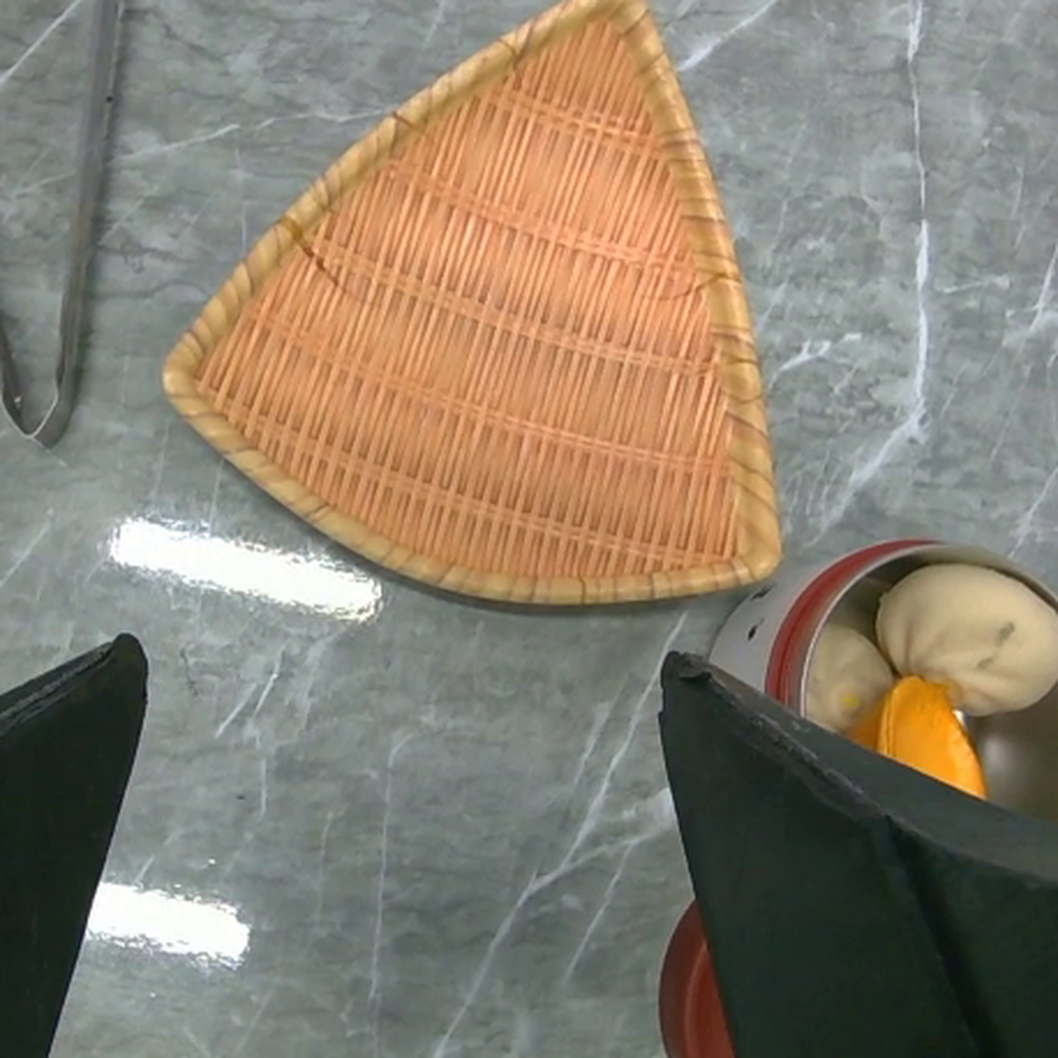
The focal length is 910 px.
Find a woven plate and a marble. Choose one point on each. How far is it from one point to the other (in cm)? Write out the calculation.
Woven plate: pixel (477, 359), depth ≈ 35.8 cm
Marble: pixel (400, 878), depth ≈ 34.0 cm
Gap in the image plane ≈ 20.2 cm
Depth gap = 35.8 − 34.0 = 1.8 cm
Total distance = √(gap in the image plane² + depth gap²) = √(20.2² + 1.8²) = 20.3 cm
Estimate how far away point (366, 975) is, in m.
0.334
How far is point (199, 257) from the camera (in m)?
0.362
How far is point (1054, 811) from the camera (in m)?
0.298
